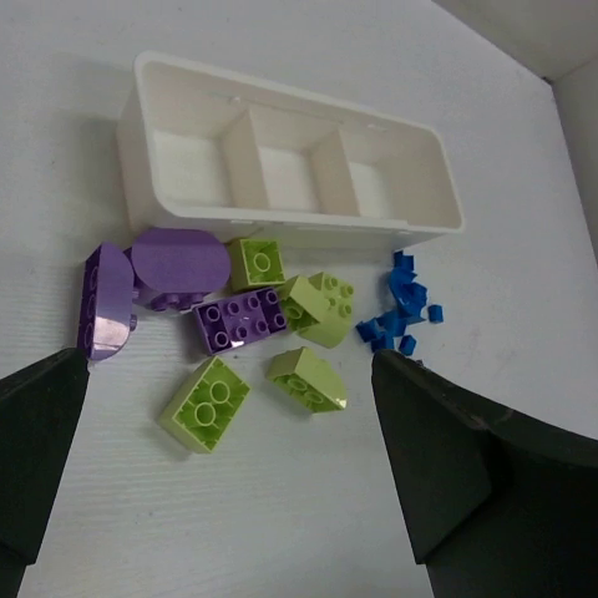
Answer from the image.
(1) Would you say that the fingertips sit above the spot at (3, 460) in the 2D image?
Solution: Yes
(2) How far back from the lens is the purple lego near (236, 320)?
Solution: 309 millimeters
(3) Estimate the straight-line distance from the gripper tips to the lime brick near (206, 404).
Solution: 138 millimeters
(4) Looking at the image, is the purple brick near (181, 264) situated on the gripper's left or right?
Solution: Left
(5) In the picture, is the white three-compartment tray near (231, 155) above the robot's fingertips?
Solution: Yes
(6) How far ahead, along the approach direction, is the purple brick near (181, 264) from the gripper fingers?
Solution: 115 millimeters
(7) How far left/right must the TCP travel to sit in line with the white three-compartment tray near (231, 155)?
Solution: 10 millimeters to the left
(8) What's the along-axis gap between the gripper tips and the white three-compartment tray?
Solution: 222 millimeters
